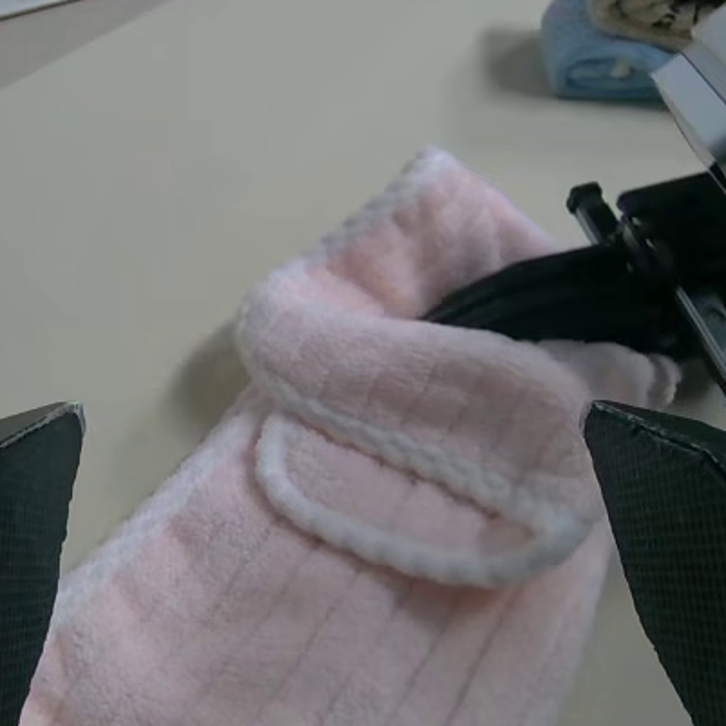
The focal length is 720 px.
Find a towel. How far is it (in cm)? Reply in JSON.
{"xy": [346, 605], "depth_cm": 18.1}
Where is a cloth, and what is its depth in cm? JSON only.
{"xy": [591, 64], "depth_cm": 42.4}
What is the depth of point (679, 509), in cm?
7.9
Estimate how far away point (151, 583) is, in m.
0.19
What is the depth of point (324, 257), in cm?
24.6
